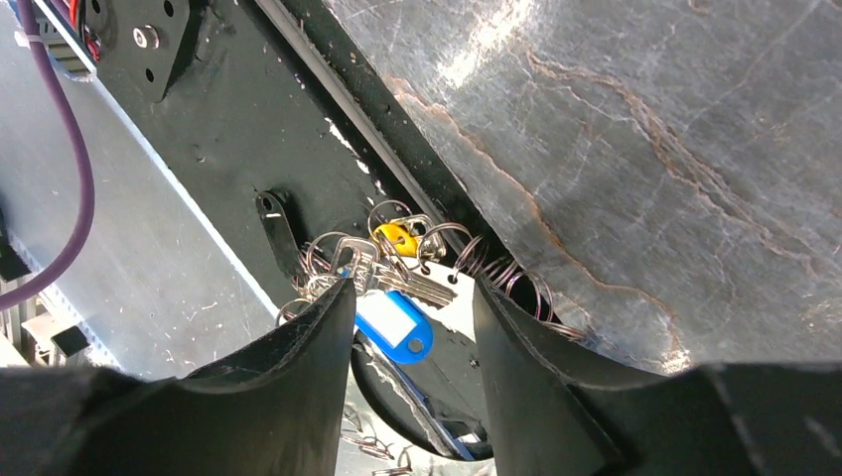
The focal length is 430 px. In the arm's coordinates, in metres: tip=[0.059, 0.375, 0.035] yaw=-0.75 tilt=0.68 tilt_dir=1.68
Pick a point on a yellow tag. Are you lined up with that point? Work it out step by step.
Yellow tag: pixel (404, 242)
Going straight down, the gripper lands at: (438, 266)
Gap right in the picture ≈ -0.016 m
Gap up in the picture ≈ 0.006 m
Picture right, in the arm's axes = (cos(yaw), sin(yaw)) = (cos(-0.75), sin(-0.75)) = (0.732, -0.682)
Picture up, in the arm's axes = (-sin(yaw), cos(yaw)) = (0.682, 0.732)
Move = gap right * picture right + gap up * picture up = -0.016 * (0.732, -0.682) + 0.006 * (0.682, 0.732) = (-0.008, 0.015) m
New position = tip + move = (0.059, 0.375) + (-0.008, 0.015) = (0.051, 0.390) m
Length of the move = sqrt((-0.008)^2 + 0.015^2) = 0.017 m
Lined up (within 0.02 m)? 0.017 < 0.02, so yes
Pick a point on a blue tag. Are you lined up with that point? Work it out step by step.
Blue tag: pixel (393, 324)
Going straight down, the gripper lands at: (438, 266)
Gap right in the picture ≈ -0.017 m
Gap up in the picture ≈ -0.029 m
Picture right, in the arm's axes = (cos(yaw), sin(yaw)) = (cos(-0.75), sin(-0.75)) = (0.732, -0.682)
Picture up, in the arm's axes = (-sin(yaw), cos(yaw)) = (0.682, 0.732)
Move = gap right * picture right + gap up * picture up = -0.017 * (0.732, -0.682) + (-0.029) * (0.682, 0.732) = (-0.032, -0.010) m
New position = tip + move = (0.059, 0.375) + (-0.032, -0.010) = (0.027, 0.365) m
Length of the move = sqrt((-0.032)^2 + (-0.010)^2) = 0.034 m
Lined up (within 0.02 m)? 0.034 >= 0.02, so no
